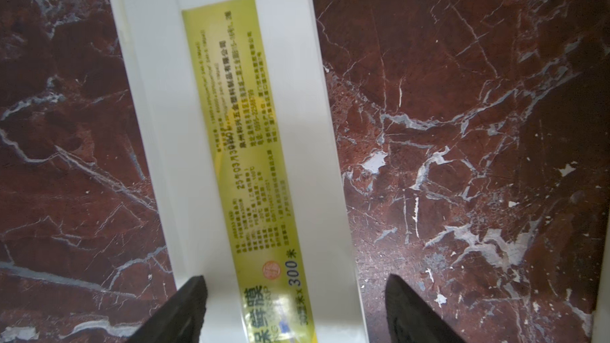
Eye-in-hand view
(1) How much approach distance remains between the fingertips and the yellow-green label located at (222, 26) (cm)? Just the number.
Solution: 4.1
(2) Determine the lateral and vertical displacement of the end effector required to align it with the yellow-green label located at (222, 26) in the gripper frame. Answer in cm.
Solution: left by 2.8, then up by 9.2
